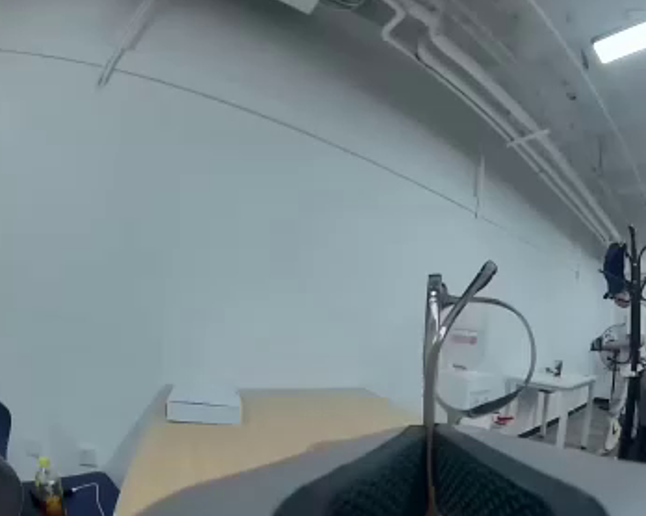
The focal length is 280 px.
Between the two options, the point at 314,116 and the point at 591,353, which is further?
the point at 591,353

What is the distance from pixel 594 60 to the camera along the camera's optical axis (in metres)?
1.477

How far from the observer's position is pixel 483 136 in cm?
227.4

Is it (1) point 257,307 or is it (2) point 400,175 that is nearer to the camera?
(1) point 257,307

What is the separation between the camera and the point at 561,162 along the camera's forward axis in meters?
1.813

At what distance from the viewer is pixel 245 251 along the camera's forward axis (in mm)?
1423

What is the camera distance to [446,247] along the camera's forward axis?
190.5 centimetres

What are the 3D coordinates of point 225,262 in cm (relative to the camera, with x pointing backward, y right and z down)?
(-138.0, -46.4, 1.9)

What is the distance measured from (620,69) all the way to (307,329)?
3522 millimetres

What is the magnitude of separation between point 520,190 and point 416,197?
153.0 centimetres

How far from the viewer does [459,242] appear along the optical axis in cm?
196.1

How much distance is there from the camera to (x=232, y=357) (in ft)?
4.337

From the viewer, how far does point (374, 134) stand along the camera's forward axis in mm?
1805

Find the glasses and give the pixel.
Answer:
(463, 331)

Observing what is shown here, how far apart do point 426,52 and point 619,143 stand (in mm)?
3077

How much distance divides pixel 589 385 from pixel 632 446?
129.3 centimetres

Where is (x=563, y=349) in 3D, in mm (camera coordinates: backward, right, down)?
(-2416, 2839, 1131)

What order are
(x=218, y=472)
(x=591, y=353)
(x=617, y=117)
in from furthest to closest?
(x=591, y=353), (x=617, y=117), (x=218, y=472)
